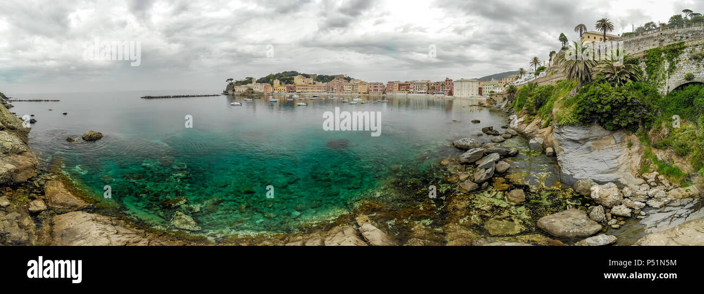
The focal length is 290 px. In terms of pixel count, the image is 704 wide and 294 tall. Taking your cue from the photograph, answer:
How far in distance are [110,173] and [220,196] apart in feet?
42.9

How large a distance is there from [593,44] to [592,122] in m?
15.8

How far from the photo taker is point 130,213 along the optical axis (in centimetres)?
1850

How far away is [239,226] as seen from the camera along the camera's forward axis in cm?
1711

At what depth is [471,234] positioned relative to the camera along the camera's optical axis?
15680mm

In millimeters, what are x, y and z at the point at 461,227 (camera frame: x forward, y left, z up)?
(16453, -6107, -4485)

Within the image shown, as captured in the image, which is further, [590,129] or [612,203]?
[590,129]

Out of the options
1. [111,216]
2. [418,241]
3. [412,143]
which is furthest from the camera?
[412,143]

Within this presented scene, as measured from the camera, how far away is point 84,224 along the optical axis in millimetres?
15766

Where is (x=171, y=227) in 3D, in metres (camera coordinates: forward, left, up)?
(16.84, 10.32, -4.62)

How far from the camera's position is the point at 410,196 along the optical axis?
70.6ft

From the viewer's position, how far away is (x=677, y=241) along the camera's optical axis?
12.4m

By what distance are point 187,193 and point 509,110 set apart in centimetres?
7484

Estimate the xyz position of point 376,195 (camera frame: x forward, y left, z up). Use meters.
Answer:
(21.86, -1.79, -3.62)

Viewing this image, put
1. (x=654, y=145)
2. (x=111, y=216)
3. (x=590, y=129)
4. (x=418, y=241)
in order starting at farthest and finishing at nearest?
(x=590, y=129), (x=654, y=145), (x=111, y=216), (x=418, y=241)

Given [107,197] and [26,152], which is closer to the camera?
[107,197]

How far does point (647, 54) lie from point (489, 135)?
2044 cm

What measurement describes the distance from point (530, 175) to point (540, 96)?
3158cm

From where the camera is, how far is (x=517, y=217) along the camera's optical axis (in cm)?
1750

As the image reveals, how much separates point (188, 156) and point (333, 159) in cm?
1663

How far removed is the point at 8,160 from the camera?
22.8 metres

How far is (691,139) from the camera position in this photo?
19.3 metres

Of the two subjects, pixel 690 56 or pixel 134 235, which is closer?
pixel 134 235
